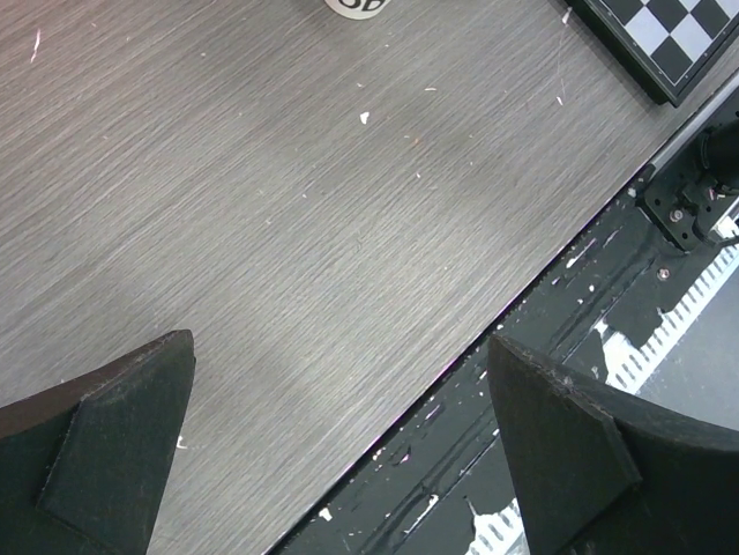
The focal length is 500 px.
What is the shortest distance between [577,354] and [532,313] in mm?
51

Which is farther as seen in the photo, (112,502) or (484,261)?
(484,261)

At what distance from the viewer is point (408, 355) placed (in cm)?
38.5

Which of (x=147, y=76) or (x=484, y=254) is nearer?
(x=147, y=76)

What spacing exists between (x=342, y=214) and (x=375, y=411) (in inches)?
5.94

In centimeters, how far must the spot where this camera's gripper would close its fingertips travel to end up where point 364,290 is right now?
23.4

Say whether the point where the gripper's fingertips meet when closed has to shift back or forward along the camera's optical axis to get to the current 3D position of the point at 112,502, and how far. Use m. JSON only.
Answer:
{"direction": "back", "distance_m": 0.054}

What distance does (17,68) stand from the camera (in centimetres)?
33.5

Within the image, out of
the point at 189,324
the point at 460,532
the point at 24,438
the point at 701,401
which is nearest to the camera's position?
the point at 24,438

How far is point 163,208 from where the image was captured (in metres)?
0.350

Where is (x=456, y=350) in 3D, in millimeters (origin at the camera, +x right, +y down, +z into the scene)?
(68, 58, 396)

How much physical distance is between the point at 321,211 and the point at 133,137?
0.145m

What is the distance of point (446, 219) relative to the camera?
40.9 centimetres

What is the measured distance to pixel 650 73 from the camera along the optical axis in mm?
461

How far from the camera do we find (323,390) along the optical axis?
1.195ft

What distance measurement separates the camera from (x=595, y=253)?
44.4 centimetres

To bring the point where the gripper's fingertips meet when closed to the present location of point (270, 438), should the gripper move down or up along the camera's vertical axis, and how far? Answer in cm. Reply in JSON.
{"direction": "down", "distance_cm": 9.5}

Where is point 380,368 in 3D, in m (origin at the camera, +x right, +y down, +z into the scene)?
(0.008, 0.069, 0.378)

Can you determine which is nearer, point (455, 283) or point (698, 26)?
point (455, 283)

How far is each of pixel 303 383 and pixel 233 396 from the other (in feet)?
0.163

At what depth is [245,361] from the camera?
0.352 m

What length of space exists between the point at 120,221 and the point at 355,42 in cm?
23.3

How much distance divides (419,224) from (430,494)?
8.11 inches

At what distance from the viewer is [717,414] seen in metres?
0.455

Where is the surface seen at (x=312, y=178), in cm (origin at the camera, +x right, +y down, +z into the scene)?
(-4.4, -7.6, 38.3)

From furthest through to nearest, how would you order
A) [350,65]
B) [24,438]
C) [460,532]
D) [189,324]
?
1. [350,65]
2. [460,532]
3. [189,324]
4. [24,438]

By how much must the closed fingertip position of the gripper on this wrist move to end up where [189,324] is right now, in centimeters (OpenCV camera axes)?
(-11.7, 1.4, 19.5)
